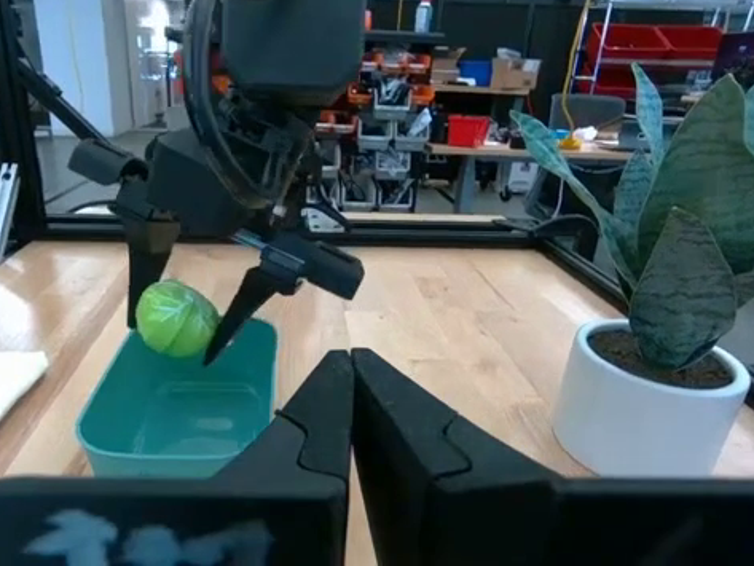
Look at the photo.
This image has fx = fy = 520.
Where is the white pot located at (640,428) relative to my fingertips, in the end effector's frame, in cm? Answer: The TCP reaches the white pot located at (640,428) after a tool-frame translation of 19.0 cm to the right, 13.4 cm down and 16.0 cm forward.
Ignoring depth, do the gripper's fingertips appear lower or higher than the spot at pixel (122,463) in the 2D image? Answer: In the 2D image, the gripper's fingertips appear higher than the spot at pixel (122,463).
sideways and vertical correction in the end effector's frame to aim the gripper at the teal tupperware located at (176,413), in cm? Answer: It's 9.9 cm to the left and 15.9 cm down in the gripper's frame.
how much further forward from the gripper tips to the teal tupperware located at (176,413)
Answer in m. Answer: 0.210 m more.
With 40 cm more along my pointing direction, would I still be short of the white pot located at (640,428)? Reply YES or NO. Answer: NO
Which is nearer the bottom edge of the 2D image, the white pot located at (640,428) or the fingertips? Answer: The white pot located at (640,428) is closer to the bottom edge than the fingertips.
